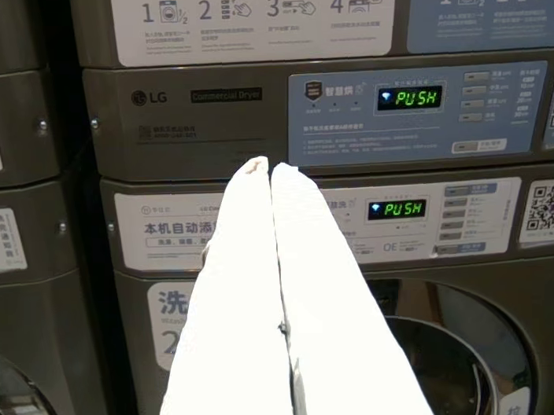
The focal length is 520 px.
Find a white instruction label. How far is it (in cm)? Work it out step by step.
Position in the image: (297, 9)
Endpoints: (114, 18), (393, 4)
Apparent size = sqrt((393 - 114)^2 + (18 - 4)^2) = 279 px
Real size ≈ 28.3 cm
Distance from the camera = focal length * real size / apparent size = 520 * 28.3 / 279 = 52.7 cm
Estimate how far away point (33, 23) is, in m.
0.56
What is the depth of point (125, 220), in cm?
63.3
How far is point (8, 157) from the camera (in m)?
0.60
